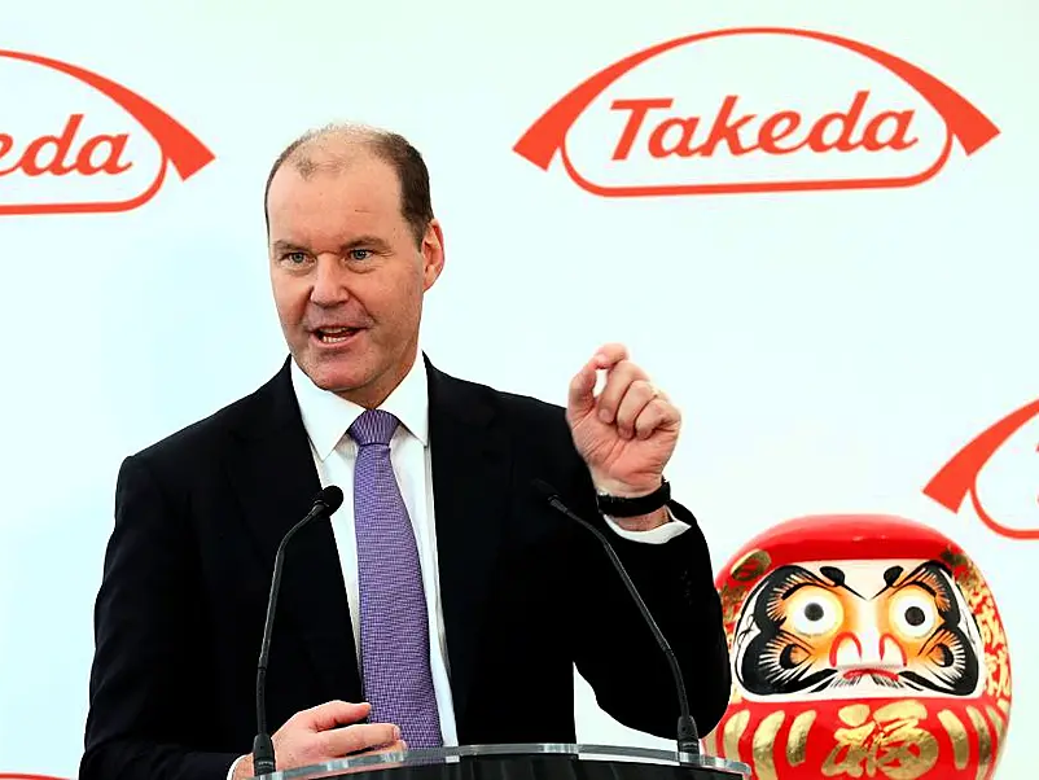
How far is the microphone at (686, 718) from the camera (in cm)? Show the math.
Edges: (550, 487), (695, 760)
Physical size across the line of sight ~ 27.2 cm
Apparent size = sqrt((695 - 550)**2 + (760 - 487)**2) = 309 px
Focal length ~ 7690 px
Depth = focal length * physical size / apparent size = 7690 * 27.2 / 309 = 676.9 cm
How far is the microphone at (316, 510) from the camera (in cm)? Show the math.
Edges: (324, 487), (254, 775)
Physical size across the line of sight ~ 25.9 cm
Apparent size = sqrt((324 - 254)**2 + (775 - 487)**2) = 296 px
Depth = focal length * physical size / apparent size = 7690 * 25.9 / 296 = 672.9 cm
